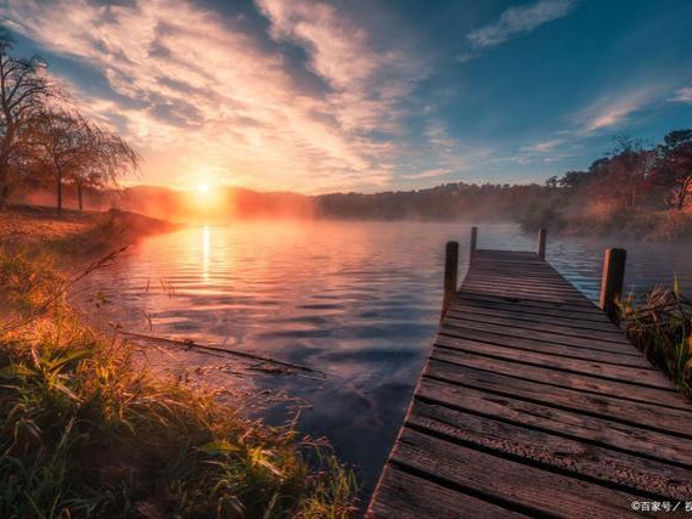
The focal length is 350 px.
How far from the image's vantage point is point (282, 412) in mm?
3902

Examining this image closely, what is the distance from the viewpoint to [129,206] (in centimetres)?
2179

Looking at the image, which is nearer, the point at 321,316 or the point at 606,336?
the point at 606,336

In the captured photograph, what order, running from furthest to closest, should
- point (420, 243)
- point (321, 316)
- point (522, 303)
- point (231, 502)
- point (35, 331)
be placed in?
point (420, 243) > point (321, 316) > point (522, 303) > point (35, 331) > point (231, 502)

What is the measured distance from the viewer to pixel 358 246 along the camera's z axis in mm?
25461

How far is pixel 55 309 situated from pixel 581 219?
41.8m

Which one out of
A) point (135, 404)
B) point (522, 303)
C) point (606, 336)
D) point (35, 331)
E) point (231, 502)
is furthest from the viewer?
point (522, 303)

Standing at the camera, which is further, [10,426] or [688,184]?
[688,184]

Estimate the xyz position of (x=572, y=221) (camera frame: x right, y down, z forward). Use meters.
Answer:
(23.39, -3.88, 36.24)

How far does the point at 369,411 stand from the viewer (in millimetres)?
4083

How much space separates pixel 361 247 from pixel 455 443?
2225cm

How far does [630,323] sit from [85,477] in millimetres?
6861

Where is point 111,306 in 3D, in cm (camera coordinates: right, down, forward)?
(-547, 111, 807)

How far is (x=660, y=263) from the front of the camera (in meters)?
16.4

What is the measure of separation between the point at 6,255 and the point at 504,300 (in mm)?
10392

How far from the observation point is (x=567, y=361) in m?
3.79

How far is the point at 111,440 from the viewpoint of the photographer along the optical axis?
2.49m

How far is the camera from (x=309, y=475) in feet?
9.15

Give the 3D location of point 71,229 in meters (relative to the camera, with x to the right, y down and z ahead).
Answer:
(-15.65, -1.72, 19.71)

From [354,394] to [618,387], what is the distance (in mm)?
2743

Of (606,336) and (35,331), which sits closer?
(35,331)

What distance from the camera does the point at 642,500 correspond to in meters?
1.89

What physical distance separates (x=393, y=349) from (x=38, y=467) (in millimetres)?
4777
